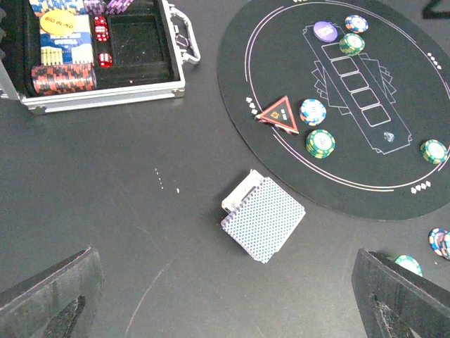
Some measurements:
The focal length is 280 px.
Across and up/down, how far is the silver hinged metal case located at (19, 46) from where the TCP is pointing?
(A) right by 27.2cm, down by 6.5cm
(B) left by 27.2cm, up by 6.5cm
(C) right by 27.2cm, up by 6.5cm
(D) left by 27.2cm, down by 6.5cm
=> B
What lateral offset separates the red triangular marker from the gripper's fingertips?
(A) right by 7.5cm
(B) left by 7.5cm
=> A
